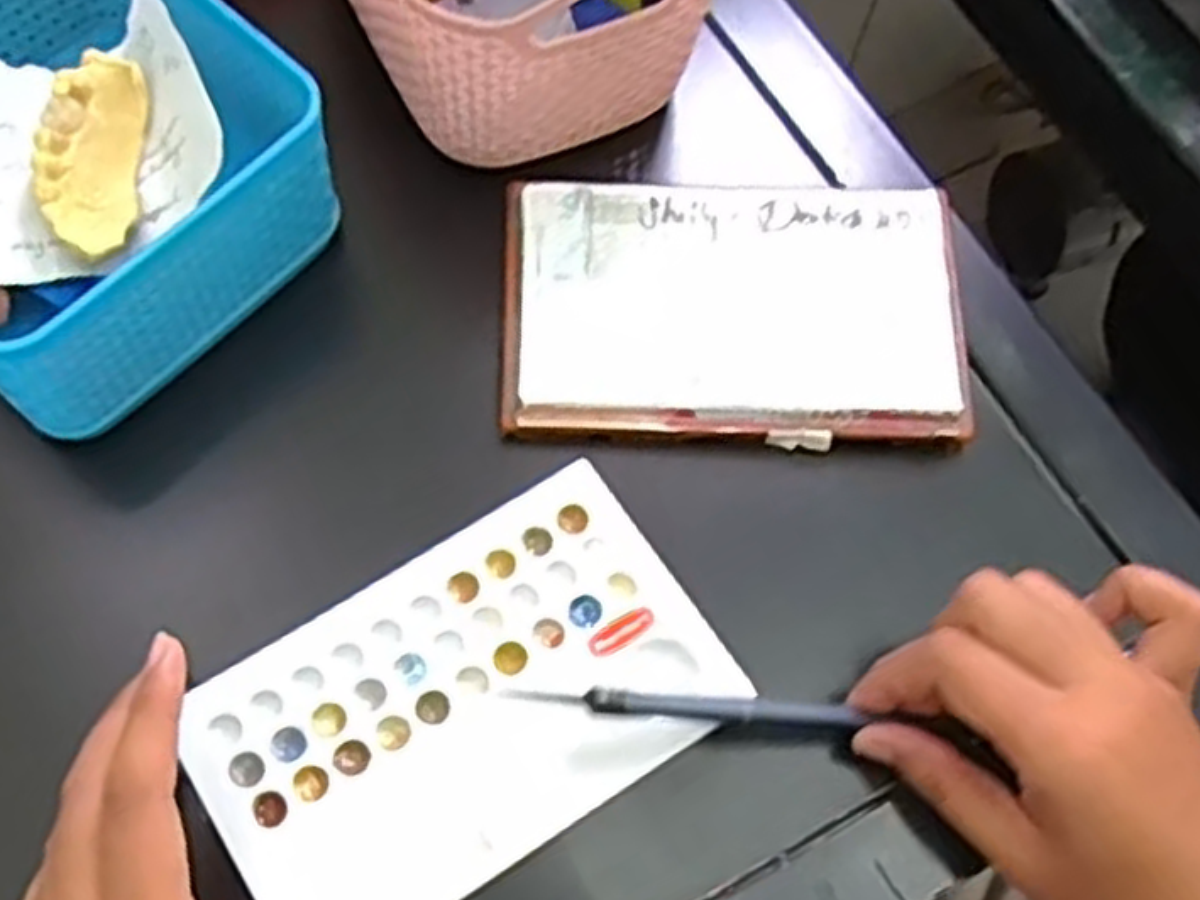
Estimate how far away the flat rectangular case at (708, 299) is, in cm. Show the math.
Edges: (504, 311), (962, 320)
Real size ≈ 15.6 cm
Apparent size = √((962 − 504)² + (320 − 311)²) = 458 px
Focal length ≈ 1180 px
Depth = focal length × real size ÷ apparent size = 1180 × 15.6 ÷ 458 = 40.2 cm
